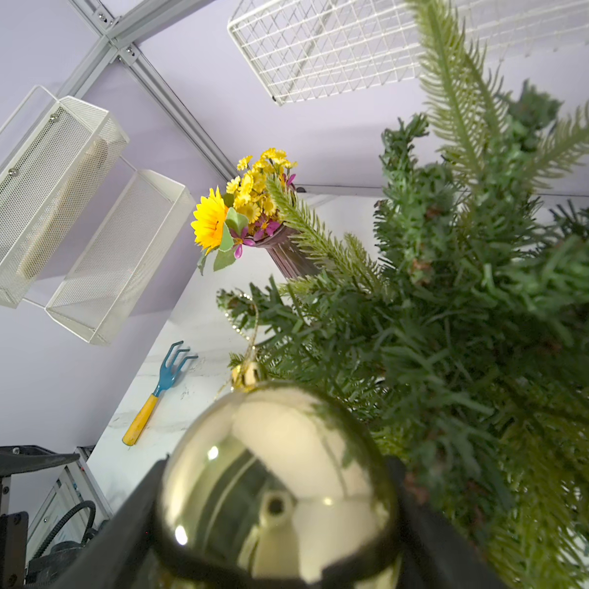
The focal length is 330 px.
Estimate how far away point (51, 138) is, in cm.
58.2
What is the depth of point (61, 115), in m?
0.586
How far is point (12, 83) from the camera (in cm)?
55.1
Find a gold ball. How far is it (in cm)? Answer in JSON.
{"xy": [277, 501], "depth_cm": 5.9}
